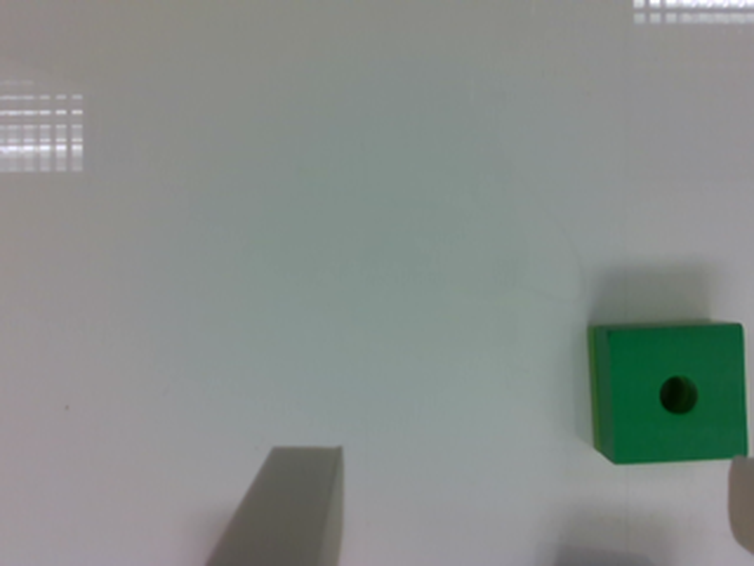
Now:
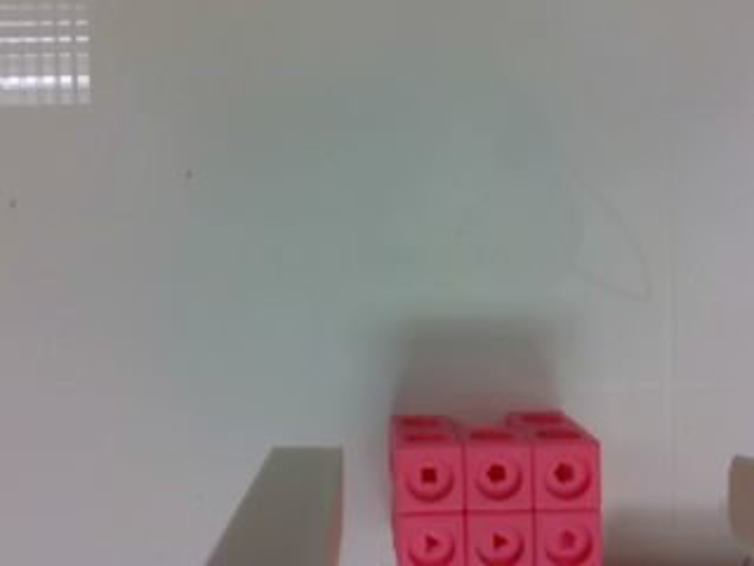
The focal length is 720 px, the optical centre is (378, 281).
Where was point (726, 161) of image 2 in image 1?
[441, 404]
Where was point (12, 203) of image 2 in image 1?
out of view
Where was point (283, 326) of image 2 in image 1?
[130, 515]
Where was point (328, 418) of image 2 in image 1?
out of view
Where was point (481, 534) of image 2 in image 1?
out of view
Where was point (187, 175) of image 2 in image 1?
[65, 409]
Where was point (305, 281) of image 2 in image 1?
[146, 484]
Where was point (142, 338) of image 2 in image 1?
[32, 522]
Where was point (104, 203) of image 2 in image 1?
[8, 428]
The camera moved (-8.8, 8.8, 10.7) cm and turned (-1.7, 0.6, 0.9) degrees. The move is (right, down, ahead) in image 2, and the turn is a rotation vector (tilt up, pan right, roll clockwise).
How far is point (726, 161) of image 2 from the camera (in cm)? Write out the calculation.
Same point in image 1: (441, 404)
Lens distortion: small
Without the rotation = (441, 404) rotated by (1.7, -0.6, -0.9) degrees = (435, 381)
Disparity in x = 435 − 726 = -291 px
Pixels from centre = 435 − 378 = 57 px
Depth = (focal length × move right − pixels from centre × move ahead) ÷ disparity = (720 × (-8.8) − 57 × 10.7) ÷ (-291) = (-6336 − 609.9) ÷ (-291) = -6945.9 ÷ (-291) = 23.9 cm
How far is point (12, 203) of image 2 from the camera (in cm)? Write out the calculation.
Same point in image 1: out of view, so can't triangulate
Depth by eye ≈ 23.8 cm
